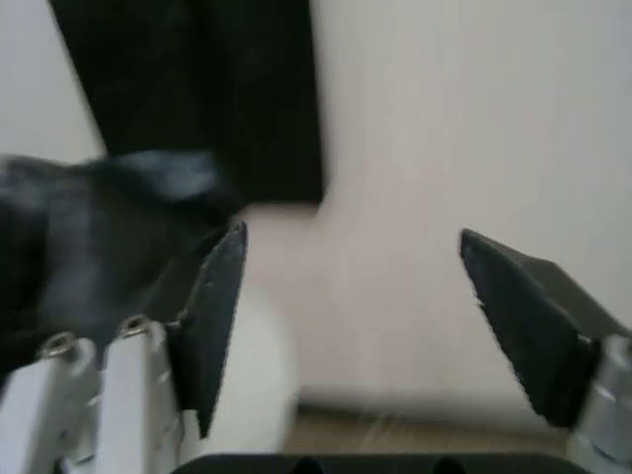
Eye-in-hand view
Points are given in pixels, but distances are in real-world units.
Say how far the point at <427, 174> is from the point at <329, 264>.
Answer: Estimated: 198 millimetres.
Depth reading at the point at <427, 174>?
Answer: Close to 461 millimetres.
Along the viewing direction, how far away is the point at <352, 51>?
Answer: I'd say 409 millimetres.
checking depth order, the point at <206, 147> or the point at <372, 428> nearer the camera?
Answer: Closer: the point at <206, 147>
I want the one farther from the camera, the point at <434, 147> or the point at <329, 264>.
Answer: The point at <329, 264> is the farther one.
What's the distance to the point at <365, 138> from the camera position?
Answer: That's 454 millimetres.
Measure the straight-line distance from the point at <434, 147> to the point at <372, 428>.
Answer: About 467 millimetres.
